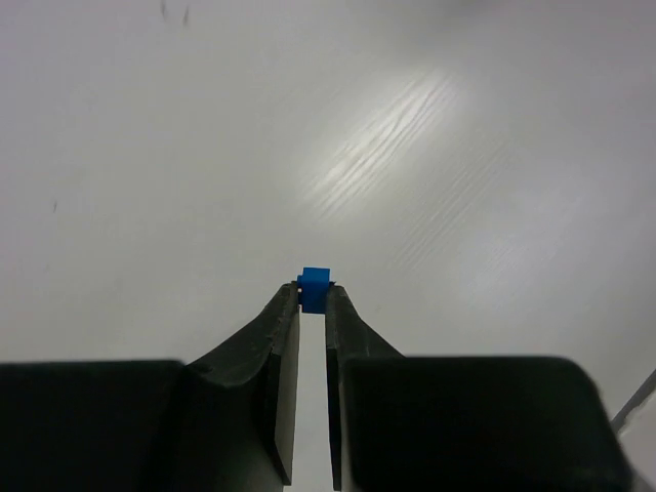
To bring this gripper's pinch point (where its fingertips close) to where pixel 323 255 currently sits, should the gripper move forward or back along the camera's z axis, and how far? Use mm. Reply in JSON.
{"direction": "forward", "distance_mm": 153}

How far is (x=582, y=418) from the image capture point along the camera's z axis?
0.031m

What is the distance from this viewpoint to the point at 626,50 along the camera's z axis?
336mm

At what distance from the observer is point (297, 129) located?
30.2 cm

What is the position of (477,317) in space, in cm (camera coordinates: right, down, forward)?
(11.5, 5.6, 31.6)

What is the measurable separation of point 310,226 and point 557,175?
0.677ft

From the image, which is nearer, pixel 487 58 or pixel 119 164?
pixel 119 164

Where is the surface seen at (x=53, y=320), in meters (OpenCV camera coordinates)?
(-0.196, 0.052, 0.280)

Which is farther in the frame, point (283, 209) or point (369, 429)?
point (283, 209)

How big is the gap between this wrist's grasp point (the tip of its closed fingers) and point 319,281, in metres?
0.012

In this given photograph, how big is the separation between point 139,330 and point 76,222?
0.089 m

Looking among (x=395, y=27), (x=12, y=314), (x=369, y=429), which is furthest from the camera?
(x=395, y=27)

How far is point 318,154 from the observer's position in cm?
30.4

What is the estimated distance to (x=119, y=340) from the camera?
0.934ft

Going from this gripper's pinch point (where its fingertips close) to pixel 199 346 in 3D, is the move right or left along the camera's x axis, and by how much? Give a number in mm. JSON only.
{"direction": "left", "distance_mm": 90}

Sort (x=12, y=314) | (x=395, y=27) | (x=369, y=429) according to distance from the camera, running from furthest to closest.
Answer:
(x=395, y=27) > (x=12, y=314) > (x=369, y=429)

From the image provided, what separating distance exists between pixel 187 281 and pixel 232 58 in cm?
16.8

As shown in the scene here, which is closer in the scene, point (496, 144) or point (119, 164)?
point (119, 164)

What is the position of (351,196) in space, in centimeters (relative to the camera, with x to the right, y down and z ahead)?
(1.5, -3.8, 30.6)

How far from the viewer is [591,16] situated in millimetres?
333

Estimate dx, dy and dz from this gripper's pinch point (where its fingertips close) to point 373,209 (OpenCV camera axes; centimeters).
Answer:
(3.9, -4.7, 15.9)

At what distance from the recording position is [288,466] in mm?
106

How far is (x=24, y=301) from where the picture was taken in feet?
0.912

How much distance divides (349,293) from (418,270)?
0.188 ft

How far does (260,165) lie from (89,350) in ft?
0.589

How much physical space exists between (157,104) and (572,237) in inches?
13.40

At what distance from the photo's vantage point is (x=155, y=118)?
291mm
